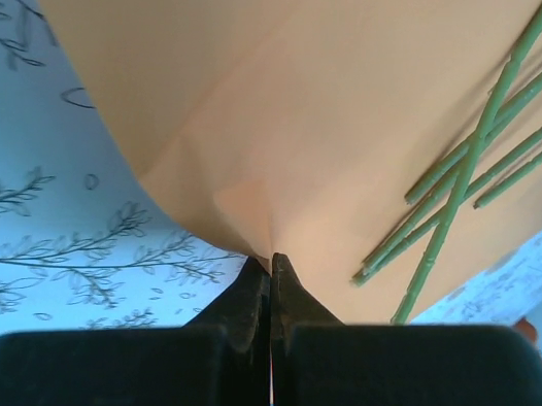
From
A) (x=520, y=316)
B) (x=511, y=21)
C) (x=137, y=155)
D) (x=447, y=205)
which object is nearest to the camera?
(x=137, y=155)

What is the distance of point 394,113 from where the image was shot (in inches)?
5.98

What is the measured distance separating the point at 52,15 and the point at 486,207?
0.260 metres

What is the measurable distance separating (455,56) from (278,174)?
8.0cm

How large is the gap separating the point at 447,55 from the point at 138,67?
111 mm

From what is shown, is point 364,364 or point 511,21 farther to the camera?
point 511,21

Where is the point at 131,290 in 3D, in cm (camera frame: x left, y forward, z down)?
(4.9, 14.2, 3.1)

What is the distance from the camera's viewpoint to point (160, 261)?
14.0 centimetres

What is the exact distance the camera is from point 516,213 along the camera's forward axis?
0.300 meters

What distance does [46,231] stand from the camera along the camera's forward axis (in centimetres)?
10.9

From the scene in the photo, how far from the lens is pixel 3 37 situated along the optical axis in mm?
77

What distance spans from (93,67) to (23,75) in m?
0.014

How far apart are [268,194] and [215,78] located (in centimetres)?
5.1

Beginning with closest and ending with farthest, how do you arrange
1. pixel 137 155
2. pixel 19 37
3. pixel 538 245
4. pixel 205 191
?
pixel 19 37 → pixel 137 155 → pixel 205 191 → pixel 538 245

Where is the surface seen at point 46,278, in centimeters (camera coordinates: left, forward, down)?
(6.7, 12.0, 2.3)

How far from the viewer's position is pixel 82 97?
92 millimetres

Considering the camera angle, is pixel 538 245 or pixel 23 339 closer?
pixel 23 339

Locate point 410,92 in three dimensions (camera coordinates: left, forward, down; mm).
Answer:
(-51, 149, -41)

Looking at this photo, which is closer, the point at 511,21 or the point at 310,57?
the point at 310,57

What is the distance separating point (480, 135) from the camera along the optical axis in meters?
0.186

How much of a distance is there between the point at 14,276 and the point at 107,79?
6.5cm

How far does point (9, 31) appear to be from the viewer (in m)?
0.077

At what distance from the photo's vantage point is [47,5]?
78 millimetres
